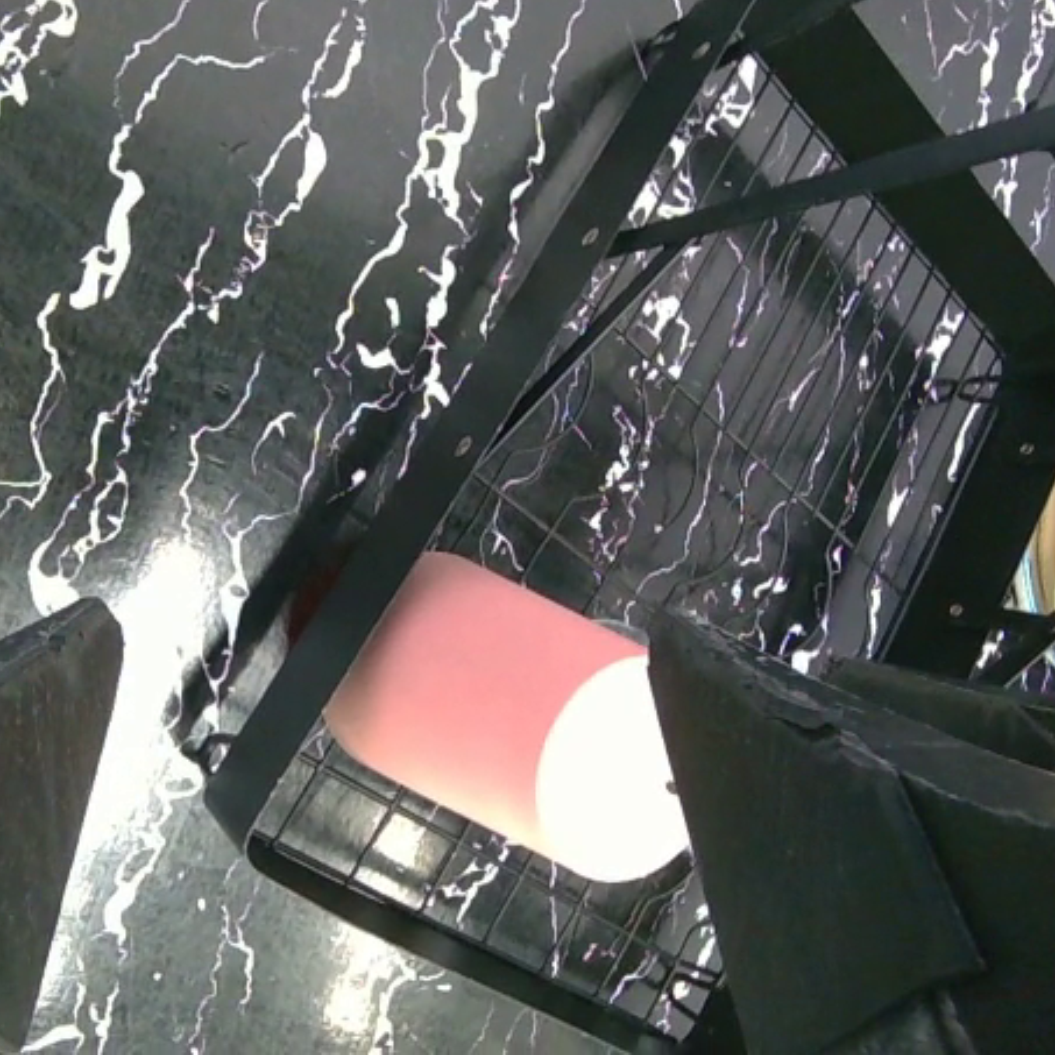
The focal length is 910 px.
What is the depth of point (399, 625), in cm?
30.1
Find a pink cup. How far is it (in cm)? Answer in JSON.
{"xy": [485, 695], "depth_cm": 25.4}
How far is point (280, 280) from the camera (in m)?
0.346
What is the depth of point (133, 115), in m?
0.320
